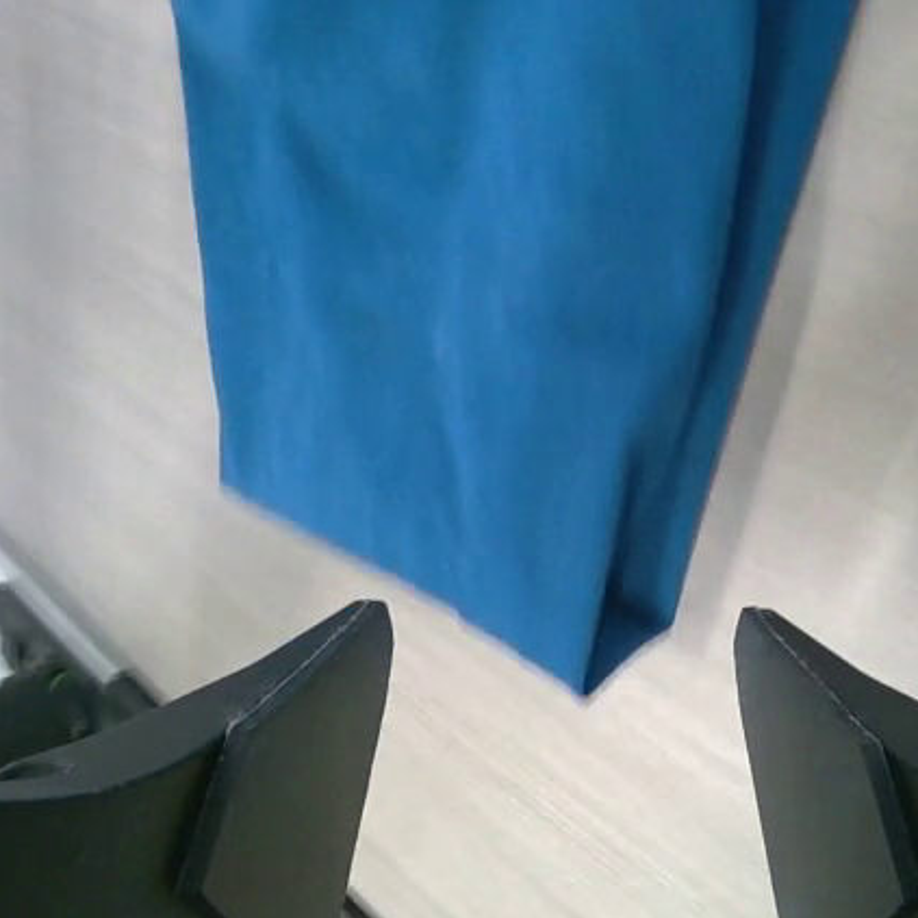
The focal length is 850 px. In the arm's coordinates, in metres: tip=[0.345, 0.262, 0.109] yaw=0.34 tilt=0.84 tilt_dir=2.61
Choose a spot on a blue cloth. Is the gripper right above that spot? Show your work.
Blue cloth: pixel (495, 218)
Spot straight below the gripper: (765, 518)
Error right in the image: about -0.062 m
Error up in the image: about 0.074 m
Image right, in the arm's axes = (cos(yaw), sin(yaw)) = (cos(0.34), sin(0.34)) = (0.943, 0.333)
Image up, in the arm's axes = (-sin(yaw), cos(yaw)) = (-0.333, 0.943)
Move = error right * image right + error up * image up = -0.062 * (0.943, 0.333) + 0.074 * (-0.333, 0.943) = (-0.083, 0.049) m
Goal = tip + move = (0.345, 0.262) + (-0.083, 0.049) = (0.262, 0.311) m
Length of the move = sqrt((-0.083)^2 + 0.049^2) = 0.096 m
Lined up (within 0.02 m)? 0.096 >= 0.02, so no
